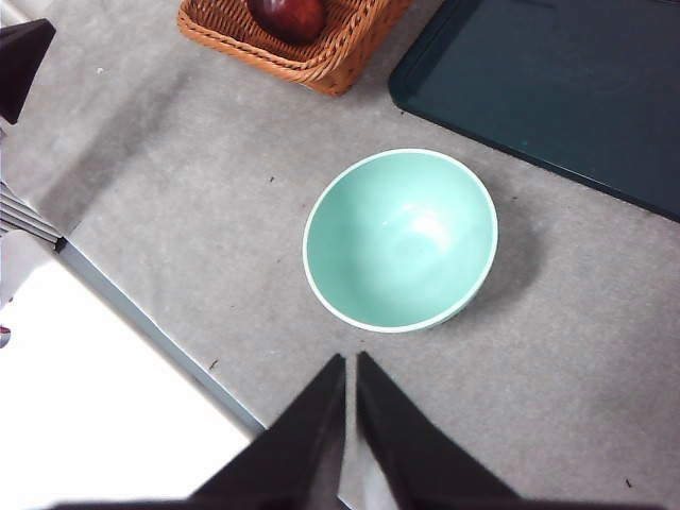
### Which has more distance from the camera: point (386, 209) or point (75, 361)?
Point (75, 361).

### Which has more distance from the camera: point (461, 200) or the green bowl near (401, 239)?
The green bowl near (401, 239).

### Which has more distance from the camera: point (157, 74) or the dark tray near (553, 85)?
Point (157, 74).

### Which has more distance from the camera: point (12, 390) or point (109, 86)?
Point (109, 86).

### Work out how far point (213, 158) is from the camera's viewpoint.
443mm.

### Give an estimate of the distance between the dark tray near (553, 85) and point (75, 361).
438mm.

